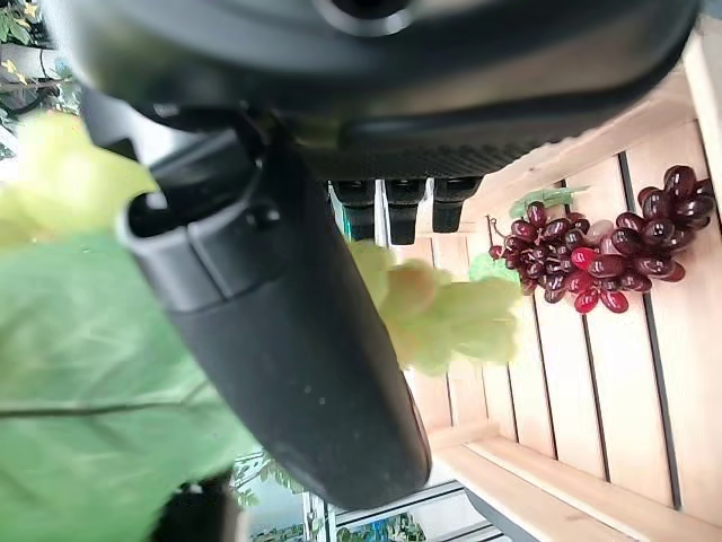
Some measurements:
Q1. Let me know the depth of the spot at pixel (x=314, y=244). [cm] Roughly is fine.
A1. Around 6 centimetres.

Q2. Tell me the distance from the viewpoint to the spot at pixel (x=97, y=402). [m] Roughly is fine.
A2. Around 0.07 metres.

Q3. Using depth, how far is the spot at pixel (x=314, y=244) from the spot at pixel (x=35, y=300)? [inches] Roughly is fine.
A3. Around 2 inches.

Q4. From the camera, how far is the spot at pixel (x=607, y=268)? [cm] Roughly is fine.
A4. Around 30 centimetres.

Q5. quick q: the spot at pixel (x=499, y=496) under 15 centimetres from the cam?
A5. Nope.

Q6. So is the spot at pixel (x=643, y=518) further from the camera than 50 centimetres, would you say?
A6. Nope.

